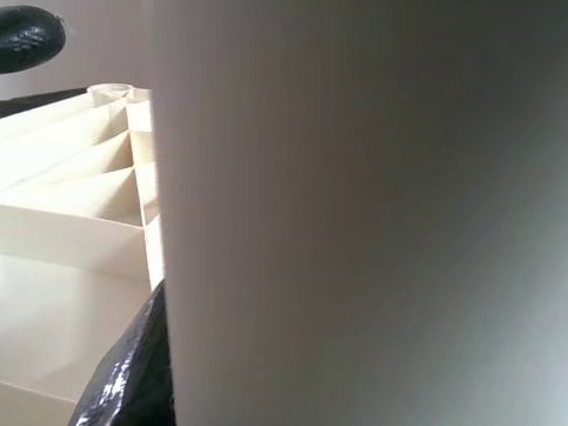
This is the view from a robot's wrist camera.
The camera is separated from the spot at (452, 247) by 5.1 centimeters.
The camera is separated from the spot at (231, 187) by 5.4 centimeters.
The camera is separated from the spot at (525, 61) by 4.4 centimeters.
The camera is separated from the spot at (435, 306) by 5.4 centimeters.
The camera is separated from the spot at (382, 100) by 4.6 centimeters.
The camera is separated from the spot at (12, 12) by 13.4 centimeters.
Along the camera's viewing axis, the spot at (415, 205) is 5.0 centimeters out.
